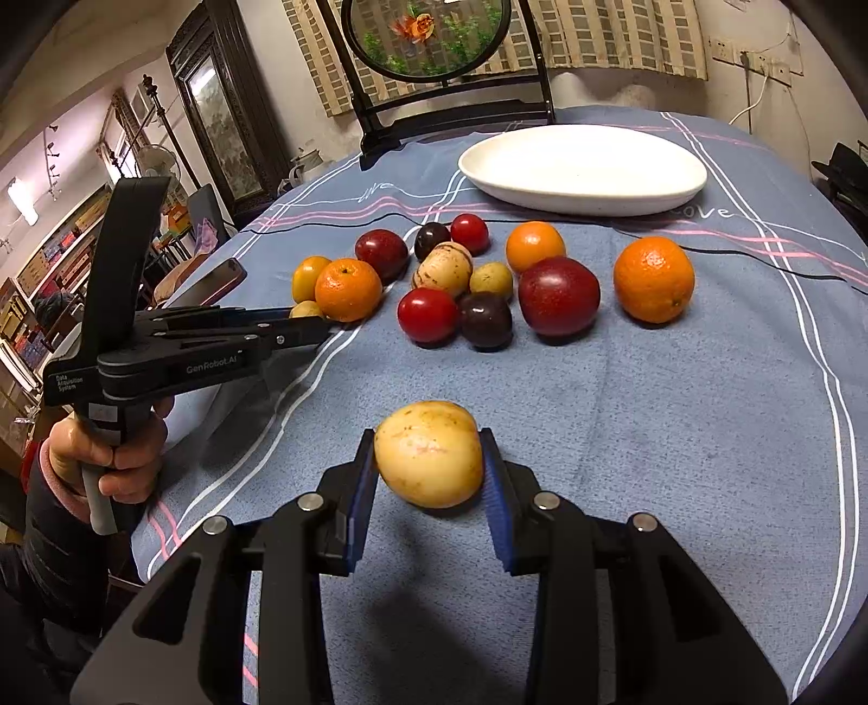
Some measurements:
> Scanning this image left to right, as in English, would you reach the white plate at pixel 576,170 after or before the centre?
after
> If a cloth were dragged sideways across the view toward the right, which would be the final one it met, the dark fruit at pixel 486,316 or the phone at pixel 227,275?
the dark fruit
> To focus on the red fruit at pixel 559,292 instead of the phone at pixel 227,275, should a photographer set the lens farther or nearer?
nearer
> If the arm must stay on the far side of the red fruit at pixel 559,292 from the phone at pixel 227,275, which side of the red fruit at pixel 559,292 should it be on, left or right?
right
